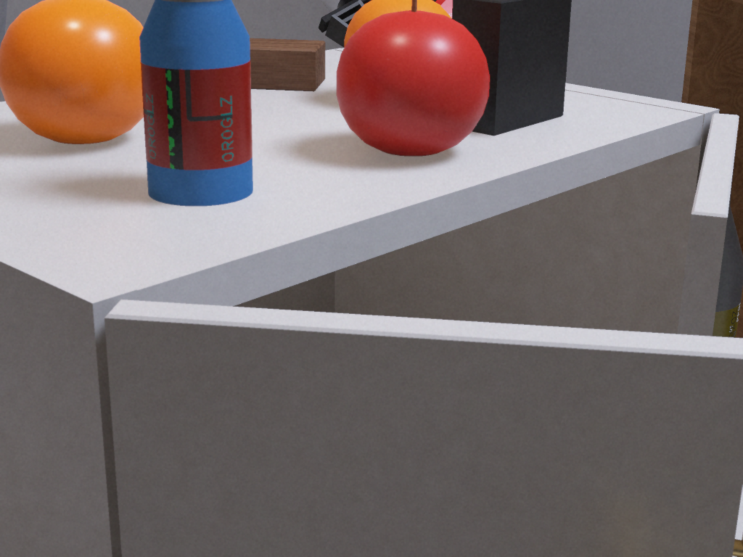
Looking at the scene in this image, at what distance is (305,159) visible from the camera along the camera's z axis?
0.532m

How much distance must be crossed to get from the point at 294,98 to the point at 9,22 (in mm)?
3700

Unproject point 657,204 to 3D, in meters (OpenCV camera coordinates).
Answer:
(0.165, -0.043, 0.667)

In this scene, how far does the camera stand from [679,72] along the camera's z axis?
13.505ft

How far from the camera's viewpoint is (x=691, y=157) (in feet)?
2.117

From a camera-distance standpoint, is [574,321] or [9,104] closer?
[9,104]

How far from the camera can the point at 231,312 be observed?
1.174ft

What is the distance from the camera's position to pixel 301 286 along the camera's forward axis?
33.46 inches

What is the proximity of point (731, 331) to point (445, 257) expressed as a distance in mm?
193

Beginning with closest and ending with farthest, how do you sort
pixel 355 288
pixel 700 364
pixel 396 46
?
1. pixel 700 364
2. pixel 396 46
3. pixel 355 288

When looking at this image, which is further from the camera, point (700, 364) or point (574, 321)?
point (574, 321)

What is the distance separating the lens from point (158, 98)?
0.449 m

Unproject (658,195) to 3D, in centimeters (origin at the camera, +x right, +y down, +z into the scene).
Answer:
(16.5, -4.8, 66.6)

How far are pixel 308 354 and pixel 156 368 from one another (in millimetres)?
49

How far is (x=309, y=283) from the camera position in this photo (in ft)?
2.807

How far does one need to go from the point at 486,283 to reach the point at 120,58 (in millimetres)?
332

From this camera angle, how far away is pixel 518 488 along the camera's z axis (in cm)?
35.7

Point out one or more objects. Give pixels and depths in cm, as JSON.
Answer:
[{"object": "block", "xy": [287, 64], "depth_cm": 67.3}]
